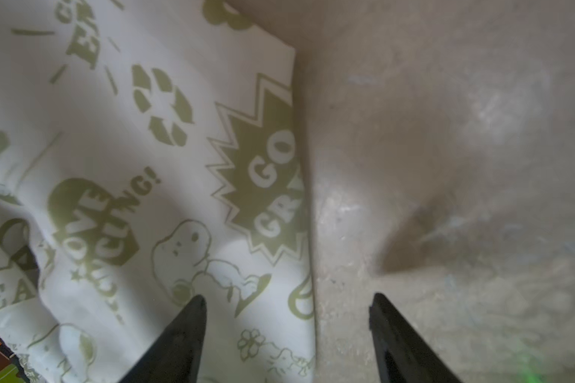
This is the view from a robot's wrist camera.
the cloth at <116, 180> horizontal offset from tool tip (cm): left: 6.2
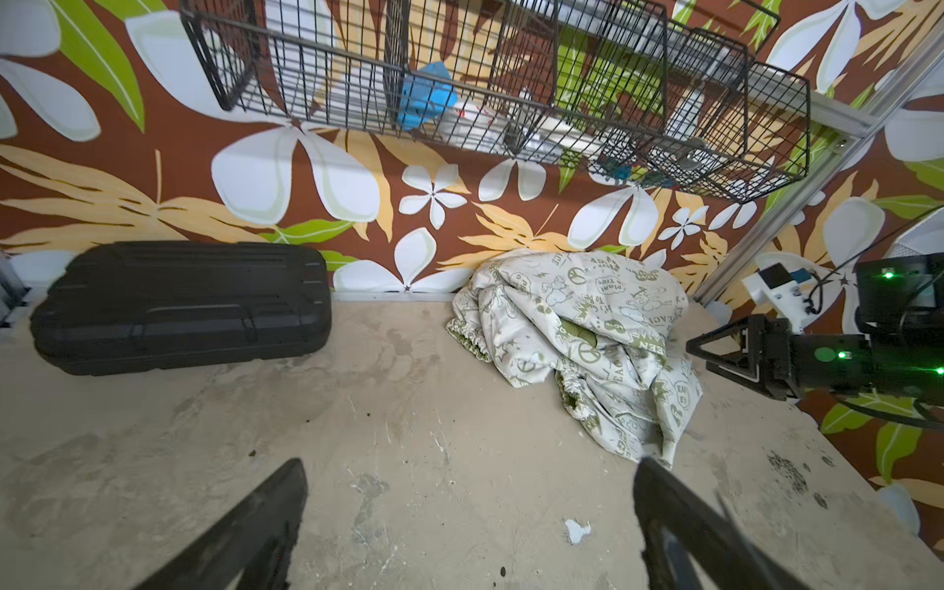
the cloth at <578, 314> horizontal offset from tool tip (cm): right: 15.4
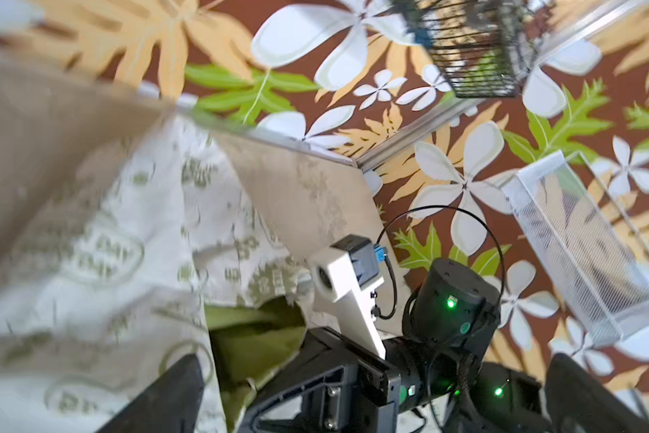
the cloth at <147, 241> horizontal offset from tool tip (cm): left: 16.4
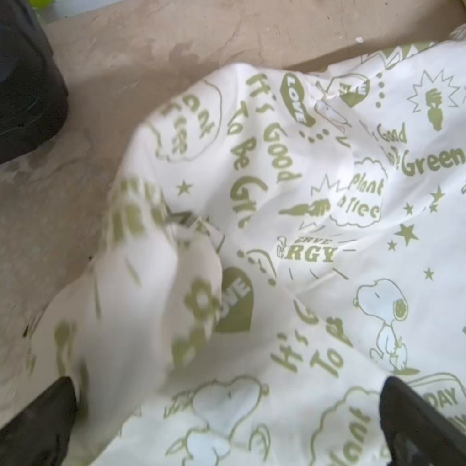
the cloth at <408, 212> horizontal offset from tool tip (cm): right: 11.8
